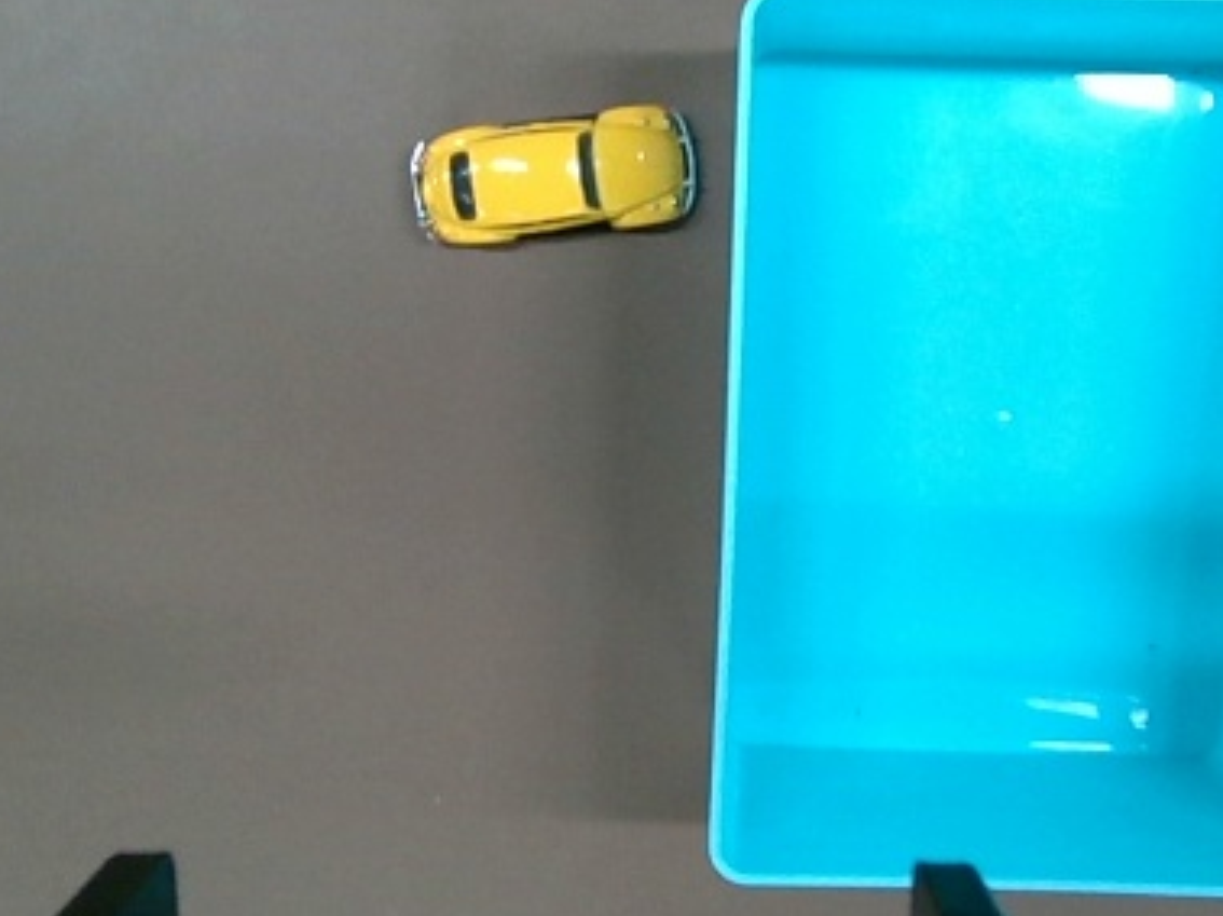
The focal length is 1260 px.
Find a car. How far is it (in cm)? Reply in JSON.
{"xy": [551, 176], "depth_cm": 48.3}
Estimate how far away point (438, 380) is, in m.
0.531
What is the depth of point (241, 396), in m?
0.534
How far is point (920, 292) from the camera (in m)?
0.515
